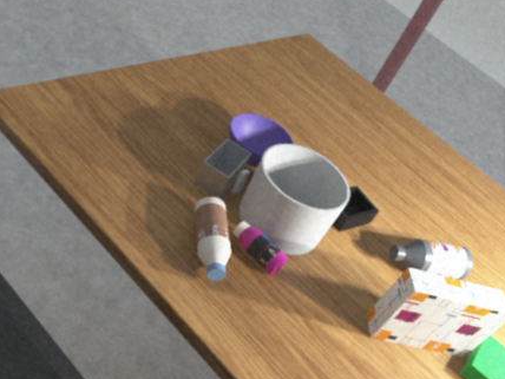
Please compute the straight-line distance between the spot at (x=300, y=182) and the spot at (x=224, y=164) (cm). 15.5
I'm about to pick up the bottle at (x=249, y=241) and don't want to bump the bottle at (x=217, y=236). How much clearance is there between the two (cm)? 1.6
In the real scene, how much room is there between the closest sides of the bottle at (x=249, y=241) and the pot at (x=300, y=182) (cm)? 1.0
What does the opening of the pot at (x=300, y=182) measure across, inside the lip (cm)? 16.2
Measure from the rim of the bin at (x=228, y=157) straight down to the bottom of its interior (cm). 5.5
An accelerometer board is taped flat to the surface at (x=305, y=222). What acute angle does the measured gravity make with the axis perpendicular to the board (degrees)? 89
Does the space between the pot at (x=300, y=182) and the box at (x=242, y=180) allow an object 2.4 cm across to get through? nope
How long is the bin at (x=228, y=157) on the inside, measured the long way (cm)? 9.9
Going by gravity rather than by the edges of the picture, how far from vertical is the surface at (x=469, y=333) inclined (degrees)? 0
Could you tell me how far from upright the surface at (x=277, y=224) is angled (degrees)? 1
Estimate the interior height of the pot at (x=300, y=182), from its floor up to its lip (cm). 11.0
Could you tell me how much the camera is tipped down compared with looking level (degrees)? 37
